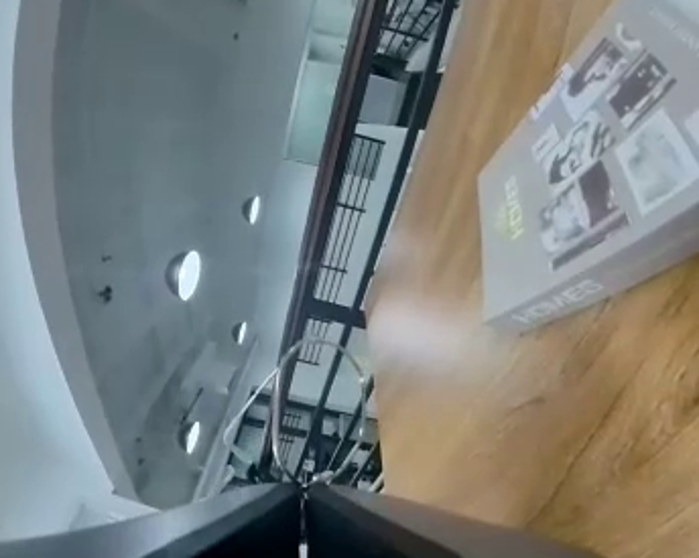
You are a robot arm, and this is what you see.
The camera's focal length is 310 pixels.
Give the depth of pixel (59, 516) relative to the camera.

I'd say 1325 millimeters.

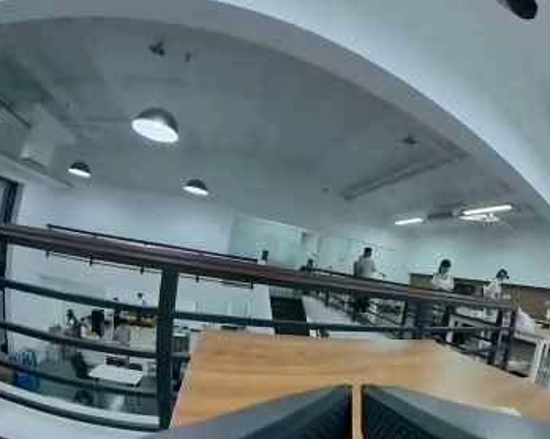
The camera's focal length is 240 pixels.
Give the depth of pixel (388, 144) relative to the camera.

I'd say 4059 millimeters.

